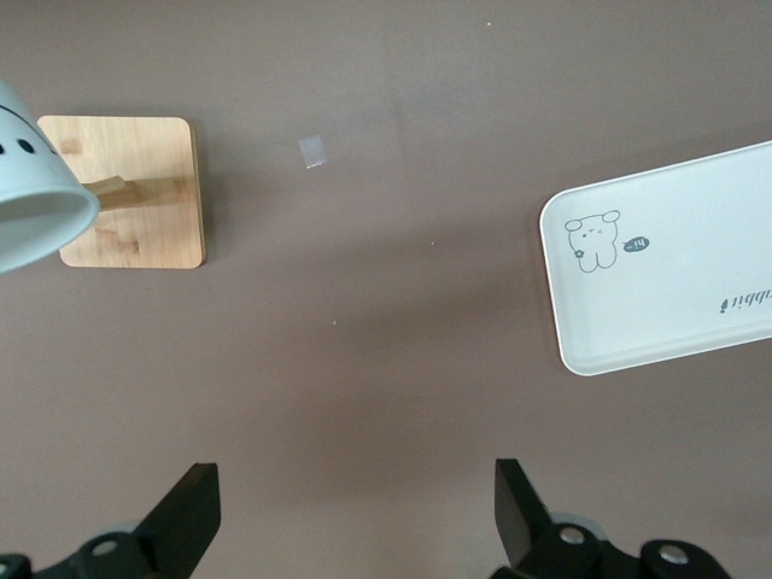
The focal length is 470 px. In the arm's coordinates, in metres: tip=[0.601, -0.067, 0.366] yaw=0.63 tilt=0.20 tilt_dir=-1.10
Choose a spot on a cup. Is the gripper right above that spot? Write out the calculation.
Cup: pixel (46, 208)
Spot straight below the gripper: (390, 255)
Offset right in the picture: about -0.204 m
Offset up in the picture: about 0.080 m
Picture right, in the arm's axes = (cos(yaw), sin(yaw)) = (cos(0.63), sin(0.63)) = (0.808, 0.589)
Picture up, in the arm's axes = (-sin(yaw), cos(yaw)) = (-0.589, 0.808)
Move = offset right * picture right + offset up * picture up = -0.204 * (0.808, 0.589) + 0.080 * (-0.589, 0.808) = (-0.212, -0.056) m
New position = tip + move = (0.601, -0.067) + (-0.212, -0.056) = (0.389, -0.123) m
Distance to move = sqrt((-0.212)^2 + (-0.056)^2) = 0.219 m
Lined up (within 0.02 m)? 0.219 >= 0.02, so no
